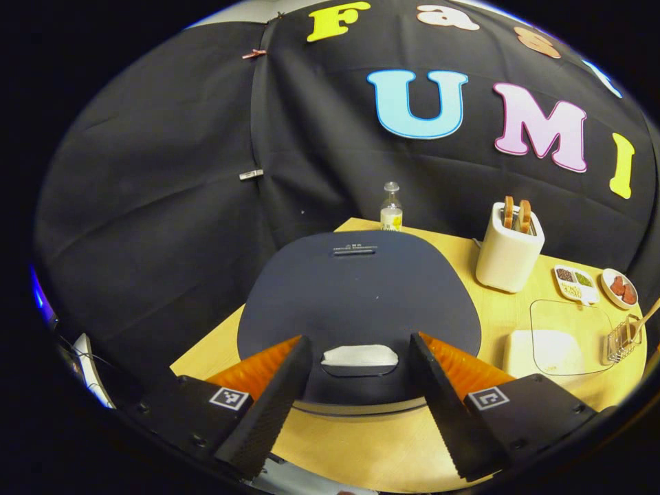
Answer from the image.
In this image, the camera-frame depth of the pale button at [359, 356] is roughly 0.135 metres.
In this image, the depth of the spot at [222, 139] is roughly 0.660 metres.
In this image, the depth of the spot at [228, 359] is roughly 0.317 metres.
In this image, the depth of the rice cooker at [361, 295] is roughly 0.184 metres.
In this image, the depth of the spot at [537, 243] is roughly 0.284 metres.
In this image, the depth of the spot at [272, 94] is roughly 0.683 metres.
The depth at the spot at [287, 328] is 0.165 metres.
